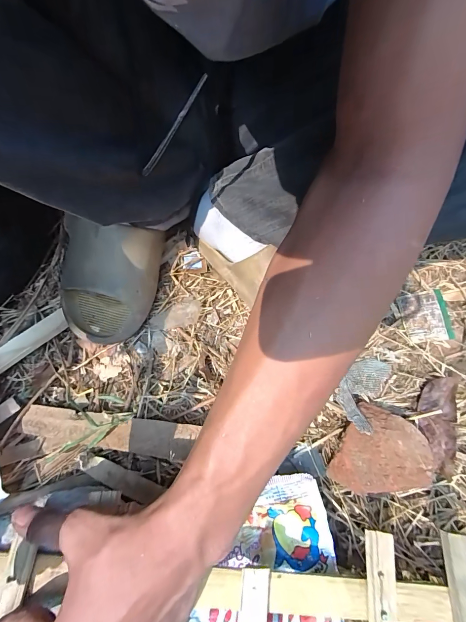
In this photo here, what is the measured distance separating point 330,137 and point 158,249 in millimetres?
252

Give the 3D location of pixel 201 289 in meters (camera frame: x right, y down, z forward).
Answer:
(-0.043, -0.030, 0.424)

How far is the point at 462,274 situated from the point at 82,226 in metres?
0.468

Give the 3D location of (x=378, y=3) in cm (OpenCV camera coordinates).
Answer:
(5.4, -11.4, 11.4)

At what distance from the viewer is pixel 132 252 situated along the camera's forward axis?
0.373 meters

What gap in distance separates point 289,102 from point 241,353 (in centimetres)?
23.9

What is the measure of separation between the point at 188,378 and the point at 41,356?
201mm

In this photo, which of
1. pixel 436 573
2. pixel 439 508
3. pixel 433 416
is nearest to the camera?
pixel 436 573

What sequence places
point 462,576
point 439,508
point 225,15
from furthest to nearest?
point 439,508, point 462,576, point 225,15

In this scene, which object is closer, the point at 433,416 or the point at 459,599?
the point at 459,599

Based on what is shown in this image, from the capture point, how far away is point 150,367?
0.379m

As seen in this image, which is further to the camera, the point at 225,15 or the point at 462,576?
the point at 462,576

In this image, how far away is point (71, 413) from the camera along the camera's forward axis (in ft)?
1.123

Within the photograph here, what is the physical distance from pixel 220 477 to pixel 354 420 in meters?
0.176

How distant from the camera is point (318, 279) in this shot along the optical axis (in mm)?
160

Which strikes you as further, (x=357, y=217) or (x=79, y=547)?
(x=79, y=547)

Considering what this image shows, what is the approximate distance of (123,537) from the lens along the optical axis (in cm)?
18.6

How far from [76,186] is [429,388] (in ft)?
1.252

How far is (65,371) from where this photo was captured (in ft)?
1.255

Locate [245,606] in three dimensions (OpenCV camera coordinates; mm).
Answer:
(9, 203, 211)

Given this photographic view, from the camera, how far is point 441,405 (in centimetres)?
31.3

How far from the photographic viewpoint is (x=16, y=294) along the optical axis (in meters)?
0.434

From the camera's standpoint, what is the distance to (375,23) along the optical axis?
0.386 ft
